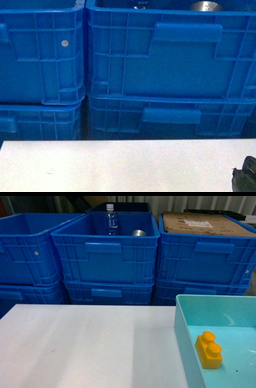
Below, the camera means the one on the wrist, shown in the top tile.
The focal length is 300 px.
the point at column 205, row 132 depth - 23 inches
depth excess of the point at column 217, row 138 over the point at column 0, row 63 - 6 inches
depth at the point at column 43, row 169 - 17 inches
estimated depth of the point at column 159, row 179 - 17 inches
lens-to-point at column 14, row 112 distance - 19 inches
